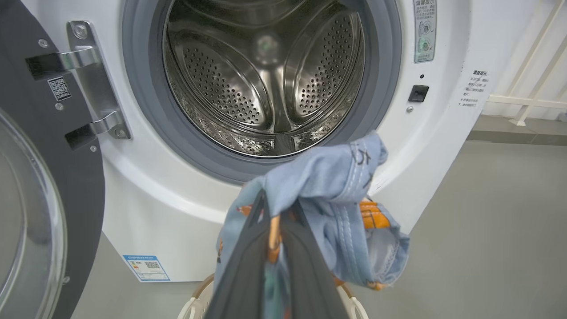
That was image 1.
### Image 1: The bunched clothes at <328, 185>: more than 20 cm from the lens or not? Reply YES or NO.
NO

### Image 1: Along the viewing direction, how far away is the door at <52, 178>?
approx. 18.6 cm

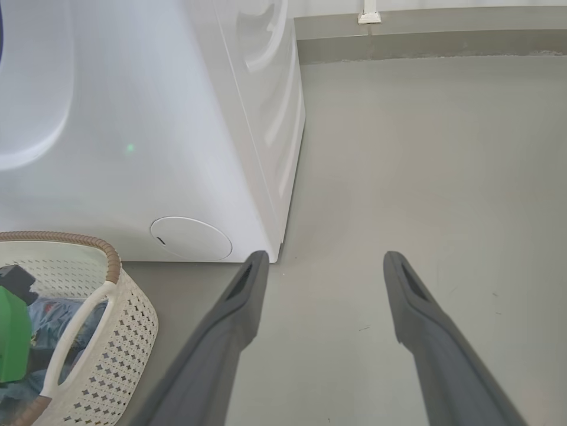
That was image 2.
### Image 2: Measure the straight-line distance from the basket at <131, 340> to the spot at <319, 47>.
approx. 86.4 cm

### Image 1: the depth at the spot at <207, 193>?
approx. 35.6 cm

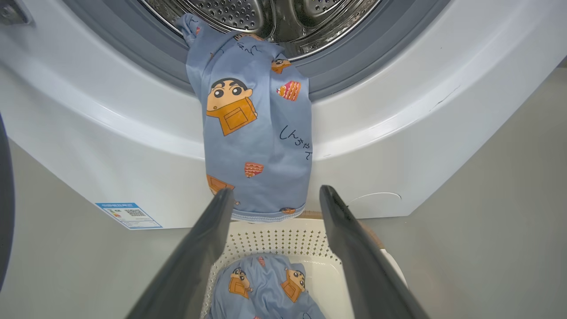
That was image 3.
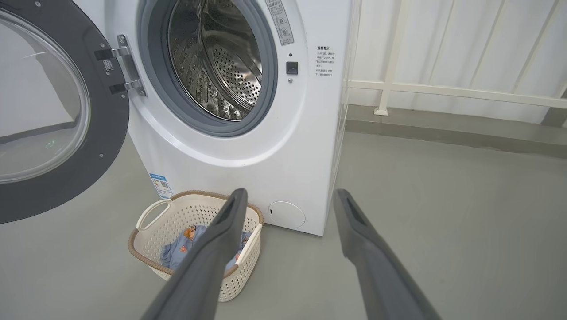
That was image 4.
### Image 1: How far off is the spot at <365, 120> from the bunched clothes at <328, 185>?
approx. 23.9 cm

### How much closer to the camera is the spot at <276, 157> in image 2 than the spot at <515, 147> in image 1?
73.7 cm

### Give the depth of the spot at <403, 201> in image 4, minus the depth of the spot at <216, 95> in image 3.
53.3 cm

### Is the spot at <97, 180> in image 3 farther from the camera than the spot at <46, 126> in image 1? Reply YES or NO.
YES

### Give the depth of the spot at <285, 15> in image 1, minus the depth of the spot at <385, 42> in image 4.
-56.7 cm

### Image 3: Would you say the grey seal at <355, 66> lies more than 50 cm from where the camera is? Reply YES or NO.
NO

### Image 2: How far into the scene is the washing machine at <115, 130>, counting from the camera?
approx. 27.2 cm

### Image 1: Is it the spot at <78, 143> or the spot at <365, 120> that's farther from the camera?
the spot at <365, 120>

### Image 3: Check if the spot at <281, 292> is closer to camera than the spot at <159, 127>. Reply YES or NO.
NO

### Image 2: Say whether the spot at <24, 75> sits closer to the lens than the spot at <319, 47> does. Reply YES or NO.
YES

